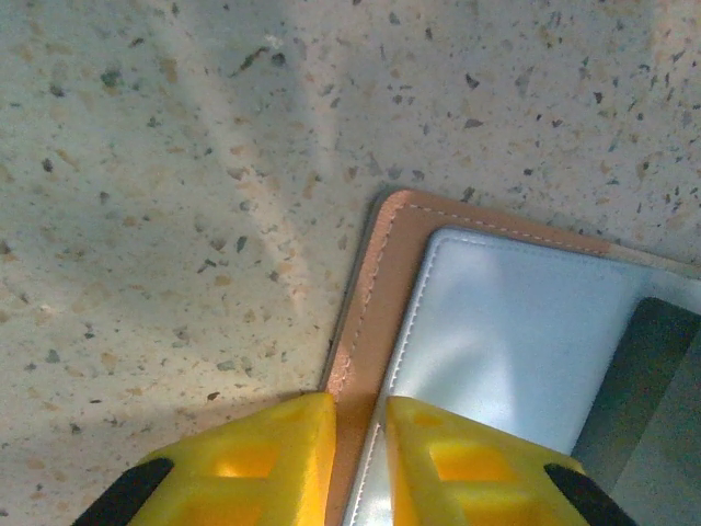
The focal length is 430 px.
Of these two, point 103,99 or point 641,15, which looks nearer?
point 103,99

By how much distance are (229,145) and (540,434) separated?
101mm

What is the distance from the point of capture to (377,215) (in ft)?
0.265

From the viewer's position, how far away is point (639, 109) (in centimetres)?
9.4

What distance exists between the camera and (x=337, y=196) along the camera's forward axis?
7.9cm

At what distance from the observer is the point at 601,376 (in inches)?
4.30

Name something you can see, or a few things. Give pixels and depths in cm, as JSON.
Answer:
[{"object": "dark card", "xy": [644, 373], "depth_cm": 10.5}]

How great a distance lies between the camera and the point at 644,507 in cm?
10.5

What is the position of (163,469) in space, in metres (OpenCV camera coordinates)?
(-0.027, 0.030, 0.061)

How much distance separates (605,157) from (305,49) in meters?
0.071

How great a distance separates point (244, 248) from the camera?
77 mm

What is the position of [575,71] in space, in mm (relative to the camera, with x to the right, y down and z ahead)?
(46, -39, 86)

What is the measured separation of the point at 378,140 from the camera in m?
0.078

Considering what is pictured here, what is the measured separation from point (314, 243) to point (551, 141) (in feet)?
0.179

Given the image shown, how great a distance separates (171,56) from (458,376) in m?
0.082

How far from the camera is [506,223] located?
3.52 inches

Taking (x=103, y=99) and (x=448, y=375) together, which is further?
(x=448, y=375)

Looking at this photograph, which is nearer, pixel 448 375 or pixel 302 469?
pixel 302 469
